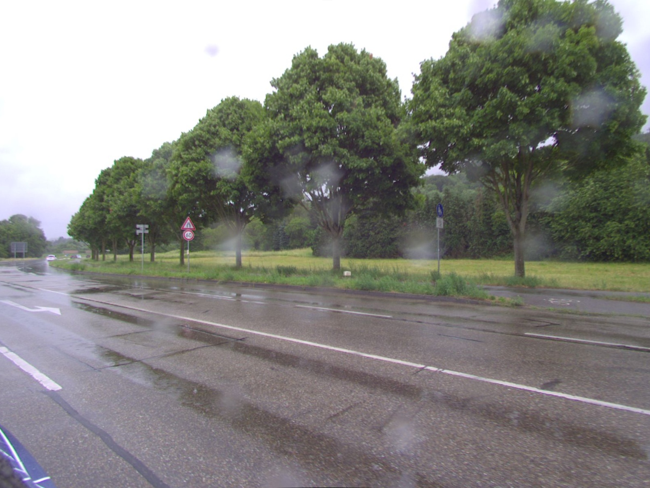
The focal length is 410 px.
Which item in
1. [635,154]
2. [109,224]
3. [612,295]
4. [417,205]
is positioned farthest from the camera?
[109,224]

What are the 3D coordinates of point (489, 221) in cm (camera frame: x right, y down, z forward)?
(1922, -250, 4715)

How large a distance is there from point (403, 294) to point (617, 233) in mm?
31756

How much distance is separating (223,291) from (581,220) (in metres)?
34.4

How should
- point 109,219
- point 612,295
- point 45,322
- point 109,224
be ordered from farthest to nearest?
point 109,224
point 109,219
point 612,295
point 45,322

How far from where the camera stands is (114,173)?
49.2m

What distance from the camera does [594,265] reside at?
3373cm

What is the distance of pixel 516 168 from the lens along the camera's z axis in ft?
60.5

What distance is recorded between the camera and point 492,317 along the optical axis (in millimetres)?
11298

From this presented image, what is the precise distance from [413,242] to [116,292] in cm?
4231

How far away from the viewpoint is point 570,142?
1402 centimetres

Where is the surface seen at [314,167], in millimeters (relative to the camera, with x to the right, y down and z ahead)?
(-490, -3622, 19767)

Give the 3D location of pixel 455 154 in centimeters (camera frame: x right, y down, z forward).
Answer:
(450, -300, 1387)

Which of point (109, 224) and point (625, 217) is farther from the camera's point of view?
point (109, 224)

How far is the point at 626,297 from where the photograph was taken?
11.1 m

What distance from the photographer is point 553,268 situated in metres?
31.8

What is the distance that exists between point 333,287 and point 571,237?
33.1m

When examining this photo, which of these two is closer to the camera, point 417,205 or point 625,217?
point 417,205

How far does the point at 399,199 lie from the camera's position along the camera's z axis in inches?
797

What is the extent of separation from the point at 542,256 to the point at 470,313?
3428 centimetres

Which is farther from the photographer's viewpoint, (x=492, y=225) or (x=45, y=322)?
(x=492, y=225)

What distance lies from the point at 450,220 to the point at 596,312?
41.5 metres

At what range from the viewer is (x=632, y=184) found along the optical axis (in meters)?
35.0
